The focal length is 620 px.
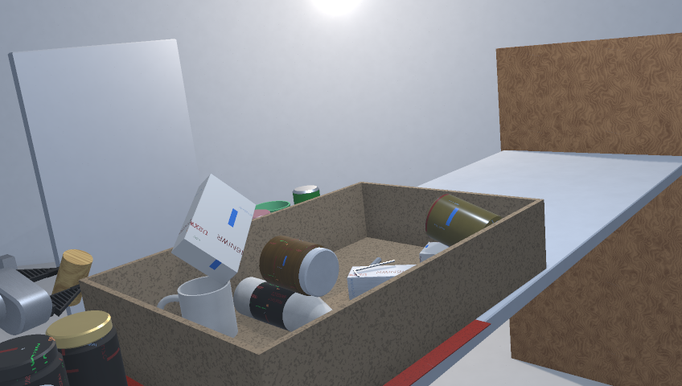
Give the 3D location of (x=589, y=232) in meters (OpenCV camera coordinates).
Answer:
(0.478, 0.075, 1.198)

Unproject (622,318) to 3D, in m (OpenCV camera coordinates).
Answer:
(0.878, 0.392, 1.941)

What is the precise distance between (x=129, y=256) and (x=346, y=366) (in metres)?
1.83

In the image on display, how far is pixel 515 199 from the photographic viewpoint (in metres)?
1.04

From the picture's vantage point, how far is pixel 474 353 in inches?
91.18

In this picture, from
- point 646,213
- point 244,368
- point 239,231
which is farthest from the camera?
point 646,213

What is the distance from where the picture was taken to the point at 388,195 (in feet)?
4.05

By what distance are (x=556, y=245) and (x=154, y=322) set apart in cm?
74.1

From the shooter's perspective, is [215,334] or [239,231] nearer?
[215,334]

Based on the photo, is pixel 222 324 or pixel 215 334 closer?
pixel 215 334

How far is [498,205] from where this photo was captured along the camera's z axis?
3.498 feet

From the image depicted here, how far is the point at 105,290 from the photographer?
0.82m

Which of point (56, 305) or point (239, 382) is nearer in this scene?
point (239, 382)

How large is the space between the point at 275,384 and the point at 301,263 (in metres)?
0.24

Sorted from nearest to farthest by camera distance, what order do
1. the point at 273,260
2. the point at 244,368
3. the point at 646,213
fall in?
the point at 244,368 < the point at 273,260 < the point at 646,213

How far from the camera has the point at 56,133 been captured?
2108 millimetres

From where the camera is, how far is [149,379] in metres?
0.79

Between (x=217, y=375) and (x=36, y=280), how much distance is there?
420 millimetres

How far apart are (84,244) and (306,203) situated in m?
1.35

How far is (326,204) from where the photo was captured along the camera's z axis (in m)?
1.21

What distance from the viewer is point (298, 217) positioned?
3.799 ft

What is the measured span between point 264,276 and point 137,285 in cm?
19.9

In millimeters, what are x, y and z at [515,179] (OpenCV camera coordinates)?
(466, -35, 1661)
